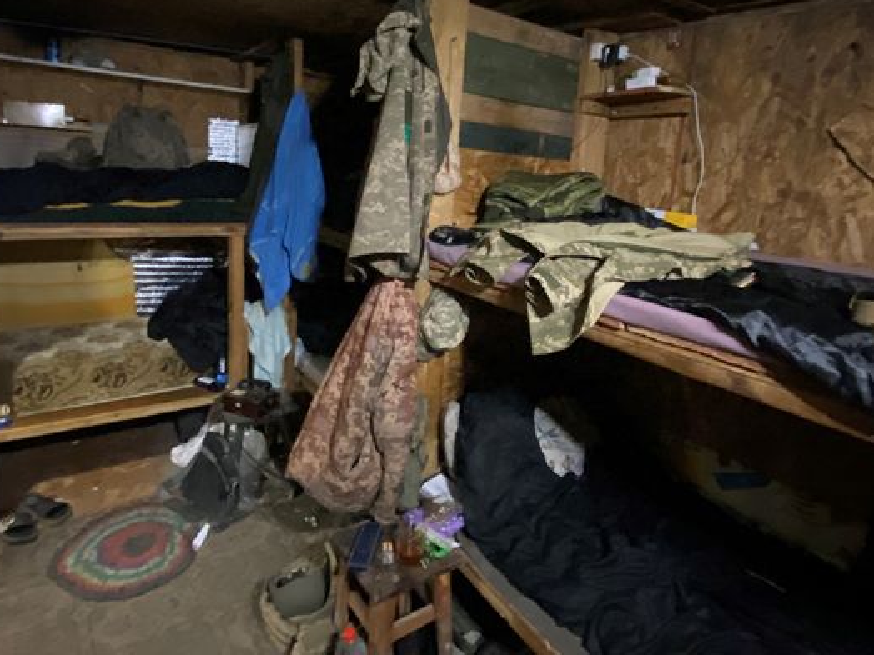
In camera coordinates, the military gear on bunk @ (592, 269) has a depth of 1.48 metres.
The depth of the wooden plank @ (733, 379) is 1.22 metres.
As far as I can tell, the spot at (798, 134) is 1.95 metres from the camera.
The camera's distance to the spot at (80, 255) comes out to 3.10 metres.
Straight-line distance, the military gear on bunk @ (592, 269) to the wooden plank @ (733, 379): 0.39 metres.
As far as I can tell, the spot at (382, 314) is 2.00 metres from the camera.
The spot at (709, 317) and the spot at (382, 314) sit about 1.02 metres from each other.
From the lens, the spot at (709, 317) is about 1.25 metres away.
